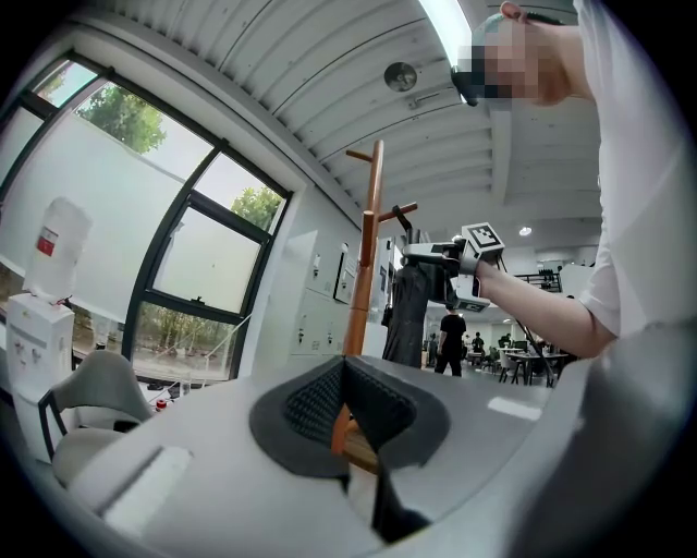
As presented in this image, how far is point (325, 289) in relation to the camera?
49.50 inches

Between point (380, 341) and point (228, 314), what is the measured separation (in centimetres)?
171.0

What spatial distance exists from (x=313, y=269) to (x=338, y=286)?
29.1 centimetres

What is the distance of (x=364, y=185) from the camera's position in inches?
80.09

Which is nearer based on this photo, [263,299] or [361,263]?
[361,263]

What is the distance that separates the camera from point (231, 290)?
132.7 cm

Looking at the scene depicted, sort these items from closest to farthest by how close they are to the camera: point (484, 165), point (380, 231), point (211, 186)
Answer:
point (211, 186) → point (484, 165) → point (380, 231)

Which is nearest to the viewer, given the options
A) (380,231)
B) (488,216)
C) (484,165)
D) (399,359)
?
(399,359)

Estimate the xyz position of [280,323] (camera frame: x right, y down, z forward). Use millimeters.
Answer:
(-481, 329, 1106)

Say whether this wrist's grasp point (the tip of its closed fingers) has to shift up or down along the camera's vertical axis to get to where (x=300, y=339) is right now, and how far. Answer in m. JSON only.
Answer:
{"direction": "down", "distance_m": 0.363}

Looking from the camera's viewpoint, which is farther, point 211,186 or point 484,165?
point 484,165

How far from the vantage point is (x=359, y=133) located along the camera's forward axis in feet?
4.397

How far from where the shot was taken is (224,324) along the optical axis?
1.289 meters

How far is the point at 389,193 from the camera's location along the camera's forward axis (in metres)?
2.094

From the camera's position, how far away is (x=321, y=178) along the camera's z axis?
1.781m

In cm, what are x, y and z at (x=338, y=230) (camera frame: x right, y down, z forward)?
(-13.0, -64.2, 219.5)

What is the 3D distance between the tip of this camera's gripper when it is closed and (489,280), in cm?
27.3

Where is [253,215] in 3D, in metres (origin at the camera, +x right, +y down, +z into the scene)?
(-0.998, -0.658, 1.540)

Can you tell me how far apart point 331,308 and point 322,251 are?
46.7cm

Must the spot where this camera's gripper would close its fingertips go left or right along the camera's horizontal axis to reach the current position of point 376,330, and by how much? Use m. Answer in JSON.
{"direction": "right", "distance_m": 0.338}

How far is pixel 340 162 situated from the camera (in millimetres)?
1734

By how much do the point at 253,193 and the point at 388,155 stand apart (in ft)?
5.013

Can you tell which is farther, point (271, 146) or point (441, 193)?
point (441, 193)

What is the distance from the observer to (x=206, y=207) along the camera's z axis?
3.519 feet

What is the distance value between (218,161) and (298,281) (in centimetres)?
149.2

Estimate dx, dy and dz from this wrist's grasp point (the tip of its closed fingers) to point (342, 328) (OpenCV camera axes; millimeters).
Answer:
(-54, 403, 1310)

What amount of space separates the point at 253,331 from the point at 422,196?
2548 mm
